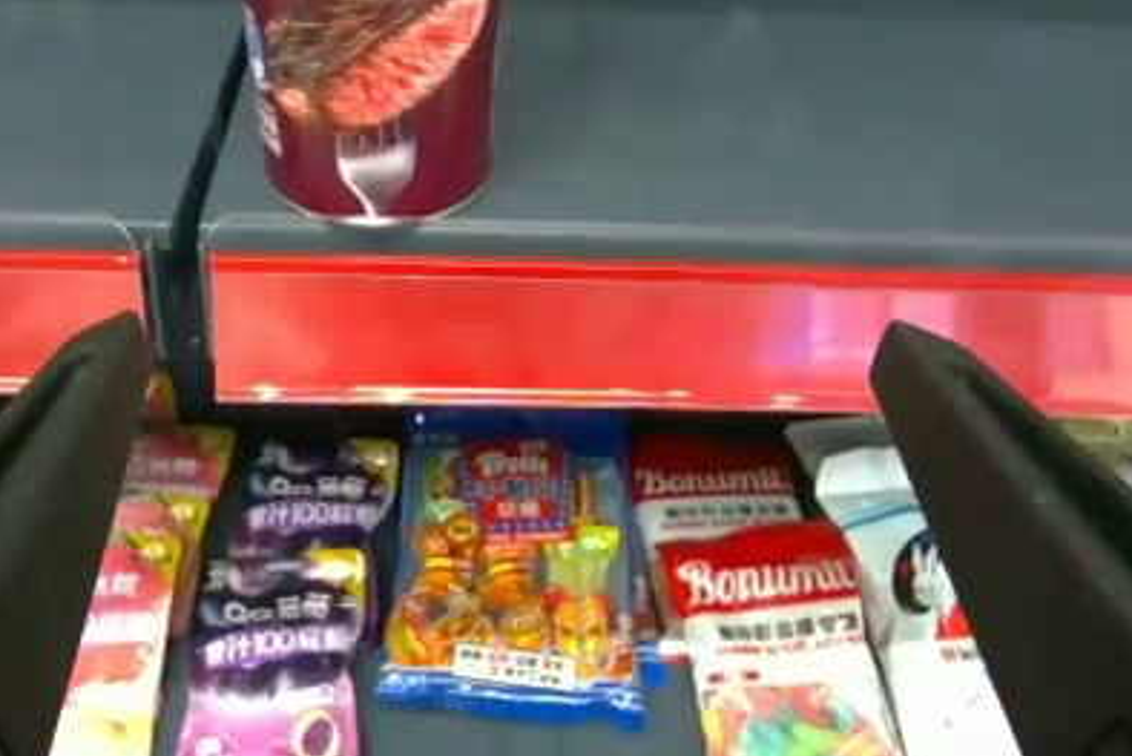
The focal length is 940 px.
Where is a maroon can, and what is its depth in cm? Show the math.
Location: (372, 33)
Edges: (248, 40), (495, 40)
Apparent size = 495 - 248 = 247 px
Actual size: about 5.9 cm
Distance = focal length * actual size / apparent size = 940 * 5.9 / 247 = 22.5 cm
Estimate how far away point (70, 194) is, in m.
0.26
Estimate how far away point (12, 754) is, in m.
0.08
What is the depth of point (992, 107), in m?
0.30
